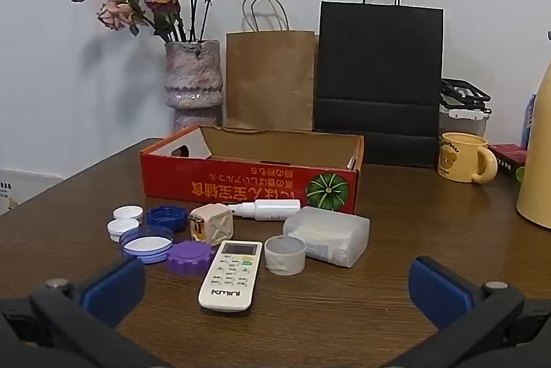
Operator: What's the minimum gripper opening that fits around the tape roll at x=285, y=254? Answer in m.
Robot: I'd put it at 0.044 m.
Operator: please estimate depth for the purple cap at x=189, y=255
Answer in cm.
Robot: Maybe 41.8 cm.
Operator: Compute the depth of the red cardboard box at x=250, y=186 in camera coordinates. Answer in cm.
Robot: About 57.5 cm from the camera.
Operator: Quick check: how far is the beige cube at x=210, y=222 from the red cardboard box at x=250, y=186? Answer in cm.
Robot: About 12.3 cm, straight-line.
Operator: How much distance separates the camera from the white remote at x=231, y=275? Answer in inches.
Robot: The depth is 14.8 in.
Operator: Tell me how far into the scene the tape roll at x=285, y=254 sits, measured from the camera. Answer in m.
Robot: About 0.412 m from the camera.
